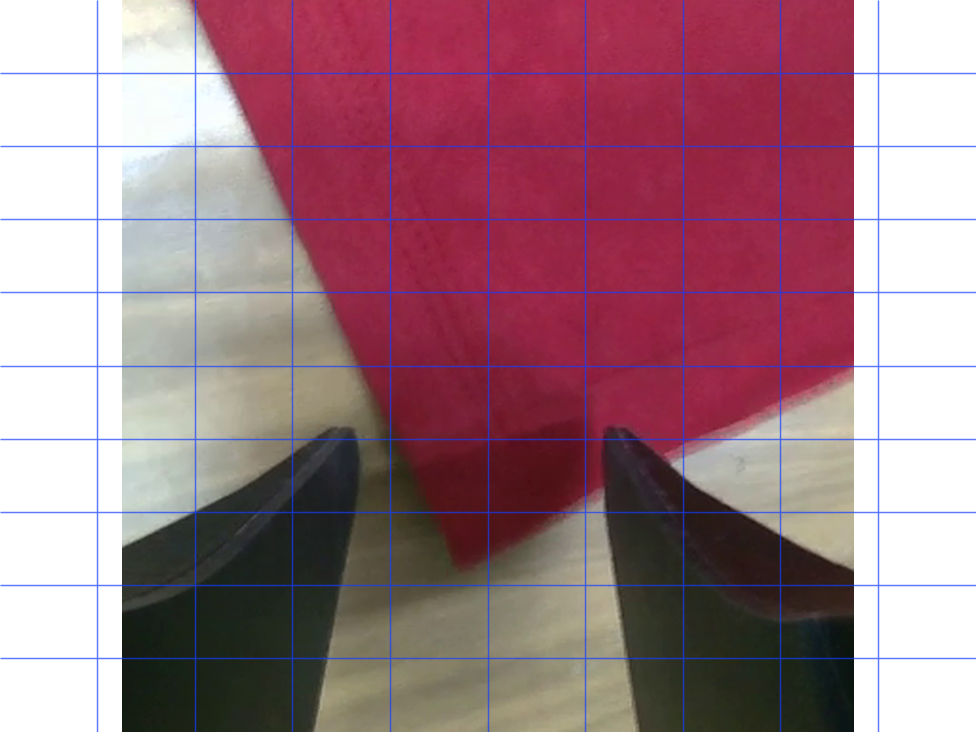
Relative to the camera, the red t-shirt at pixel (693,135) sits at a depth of 155 mm.
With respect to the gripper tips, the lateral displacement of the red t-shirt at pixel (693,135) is 45 mm to the right.
